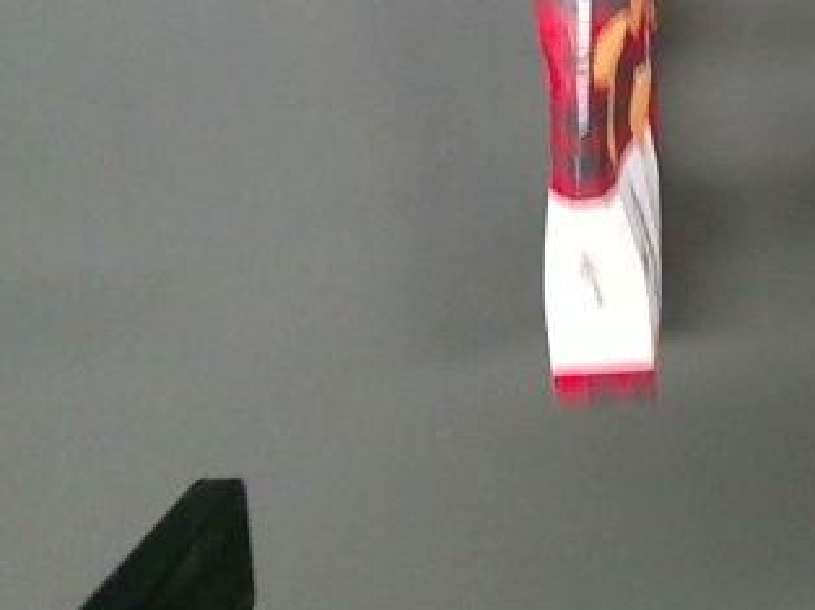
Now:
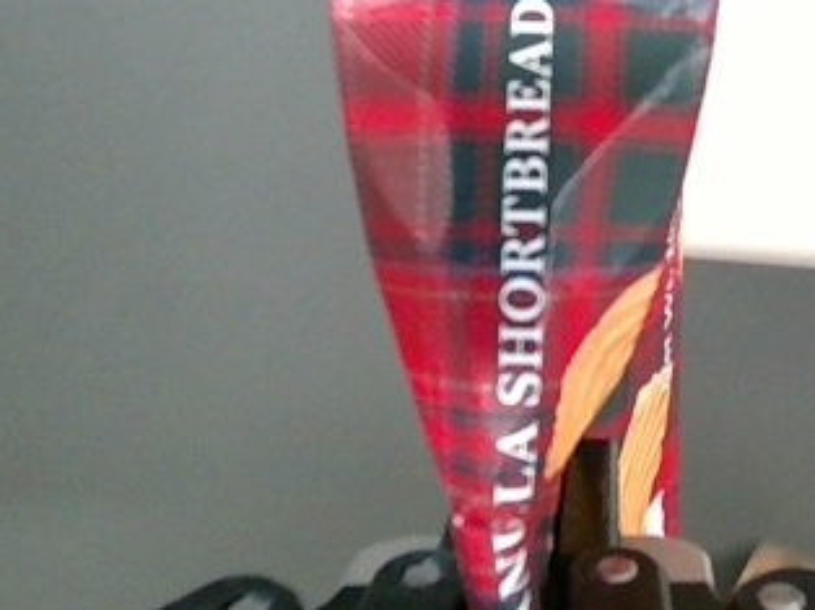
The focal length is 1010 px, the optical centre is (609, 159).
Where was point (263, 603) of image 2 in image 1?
on the gripper
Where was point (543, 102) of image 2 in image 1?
moved
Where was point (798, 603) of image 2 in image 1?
on the gripper
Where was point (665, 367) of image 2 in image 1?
moved
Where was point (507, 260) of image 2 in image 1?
moved
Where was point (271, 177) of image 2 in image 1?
out of view
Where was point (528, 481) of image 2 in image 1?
moved
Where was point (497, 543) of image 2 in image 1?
moved
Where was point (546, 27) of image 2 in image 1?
moved
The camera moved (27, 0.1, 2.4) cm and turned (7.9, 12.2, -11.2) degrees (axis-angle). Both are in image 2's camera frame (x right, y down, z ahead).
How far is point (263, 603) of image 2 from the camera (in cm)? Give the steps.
In image 1: it moves with the camera, so can't triangulate
Estimated depth ≈ 10.9 cm
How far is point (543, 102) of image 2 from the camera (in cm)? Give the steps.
In image 1: it moved, so can't triangulate
Estimated depth ≈ 9.3 cm
